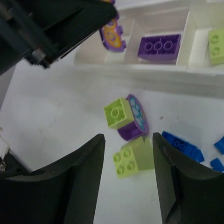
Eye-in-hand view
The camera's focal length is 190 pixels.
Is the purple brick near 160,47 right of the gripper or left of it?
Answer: Right.
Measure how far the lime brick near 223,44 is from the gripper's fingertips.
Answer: 16.9 cm.
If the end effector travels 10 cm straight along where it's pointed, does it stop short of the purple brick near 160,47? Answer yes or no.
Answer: Yes.
